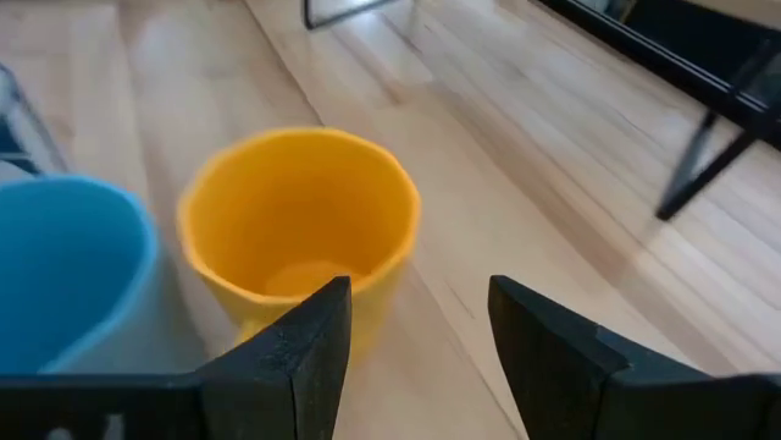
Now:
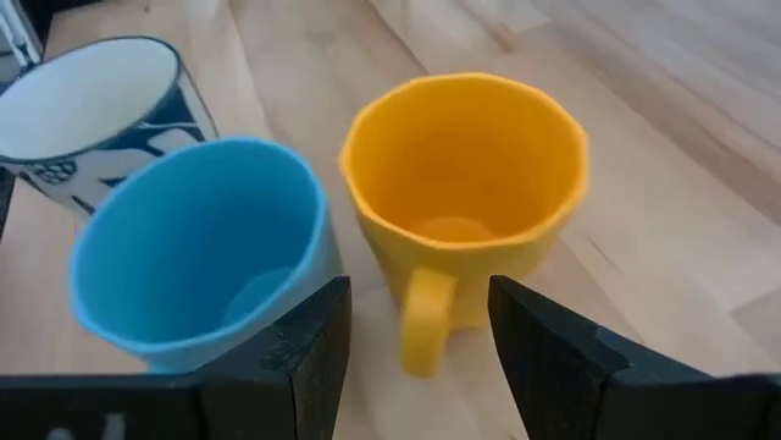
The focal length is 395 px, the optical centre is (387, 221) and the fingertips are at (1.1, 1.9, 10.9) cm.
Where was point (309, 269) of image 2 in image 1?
[123, 324]
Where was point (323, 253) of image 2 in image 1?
[152, 305]
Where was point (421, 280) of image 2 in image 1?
[247, 334]
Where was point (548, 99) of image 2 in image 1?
[393, 158]
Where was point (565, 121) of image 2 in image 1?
[401, 176]
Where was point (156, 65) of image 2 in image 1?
out of view
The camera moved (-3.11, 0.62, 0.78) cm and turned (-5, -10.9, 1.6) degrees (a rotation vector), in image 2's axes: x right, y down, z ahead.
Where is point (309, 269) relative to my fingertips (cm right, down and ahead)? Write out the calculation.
Same point in image 1: (123, 324)
Lens distortion: small
With the camera's turn undone = (123, 324) rotated by (5, 10.9, -1.6) degrees = (226, 285)
Shift in x = 226 - 309 = -83 px
Pixels from centre = 226 - 387 = -161 px
Depth = (focal length × move right - pixels from centre × move ahead) / shift = (395 × (-3.11) - (-161) × 0.78) / (-83) = (-1228.45 - (-125.58)) / (-83) = -1102.87 / (-83) = 13.3 cm
Right of the camera = (x - centre x) × depth / focal length = (309 - 387) × 13.3 / 395 = -2.6 cm
Down from the camera = (y - centre y) × depth / focal length = (269 - 221) × 13.3 / 395 = 1.6 cm
Offset = (right, down, depth) - fingertips = (-2.6, 1.6, 13.3) - (1.1, 1.9, 10.9) = (-3.7, -0.3, 2.4) cm
Between the fingers? no
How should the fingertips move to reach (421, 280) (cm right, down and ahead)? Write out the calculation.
Same point in image 1: (247, 334)
Lens distortion: small
With the camera's turn undone = (247, 334) rotated by (5, 10.9, -1.6) degrees = (332, 296)
Shift in x = 332 - 421 = -89 px
Pixels from centre = 332 - 387 = -55 px
Depth = (focal length × move right - pixels from centre × move ahead) / shift = (395 × (-3.11) - (-55) × 0.78) / (-89) = (-1228.45 - (-42.9)) / (-89) = -1185.55 / (-89) = 13.3 cm
Right of the camera = (x - centre x) × depth / focal length = (421 - 387) × 13.3 / 395 = 1.1 cm
Down from the camera = (y - centre y) × depth / focal length = (280 - 221) × 13.3 / 395 = 2.0 cm
Offset = (right, down, depth) - fingertips = (1.1, 2.0, 13.3) - (1.1, 1.9, 10.9) = (0.0, 0.1, 2.4) cm
Between the fingers? no
